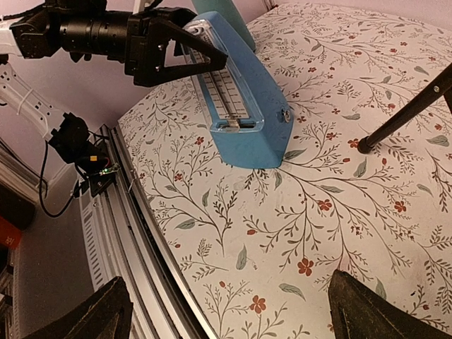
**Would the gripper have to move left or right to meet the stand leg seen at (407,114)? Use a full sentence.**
With the gripper as reference, the stand leg seen at (407,114) sits to the right.

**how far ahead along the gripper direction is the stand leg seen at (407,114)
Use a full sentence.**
The forward distance from the fingertips along the tool axis to the stand leg seen at (407,114) is 10.4 cm.

